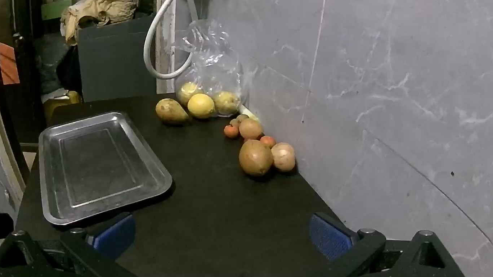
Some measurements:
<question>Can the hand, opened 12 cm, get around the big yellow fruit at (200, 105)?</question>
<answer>yes</answer>
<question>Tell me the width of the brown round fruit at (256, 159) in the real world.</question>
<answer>5.7 cm</answer>
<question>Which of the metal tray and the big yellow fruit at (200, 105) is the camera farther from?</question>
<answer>the big yellow fruit</answer>
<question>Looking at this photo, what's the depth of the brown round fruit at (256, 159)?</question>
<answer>42.9 cm</answer>
